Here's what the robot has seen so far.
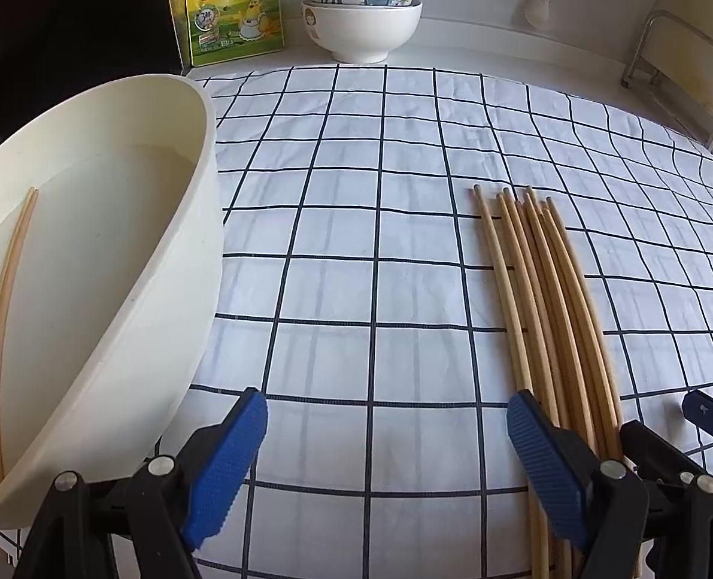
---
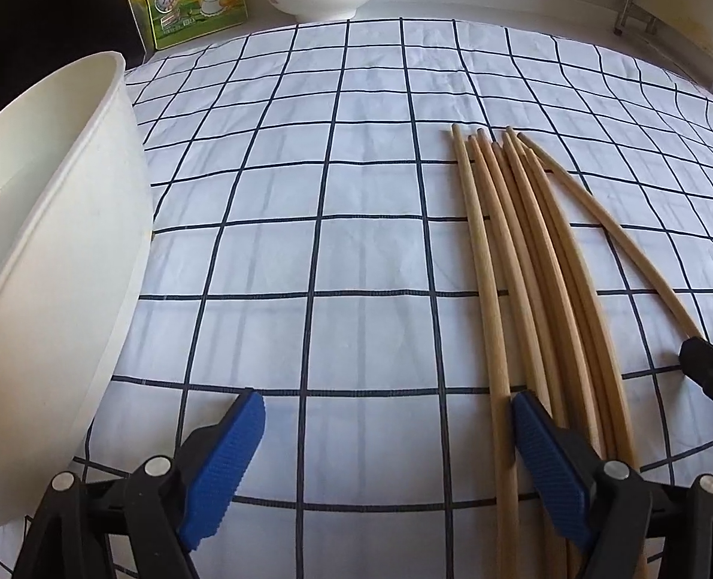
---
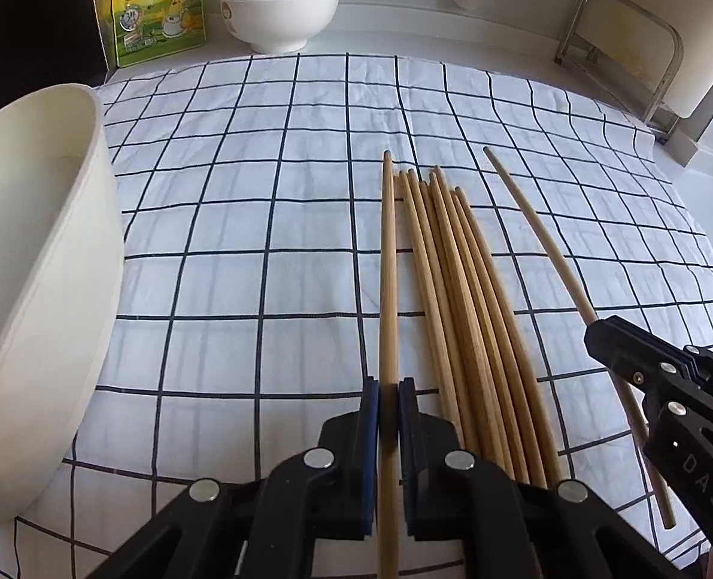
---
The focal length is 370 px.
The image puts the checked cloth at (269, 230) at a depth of 0.197 m.
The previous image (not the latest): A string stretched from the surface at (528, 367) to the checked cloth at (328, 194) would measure 0.115 m.
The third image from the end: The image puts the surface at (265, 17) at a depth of 0.358 m.
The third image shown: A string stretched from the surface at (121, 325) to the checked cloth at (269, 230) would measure 0.096 m.
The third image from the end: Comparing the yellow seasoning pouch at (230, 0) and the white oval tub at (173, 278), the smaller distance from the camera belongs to the white oval tub.
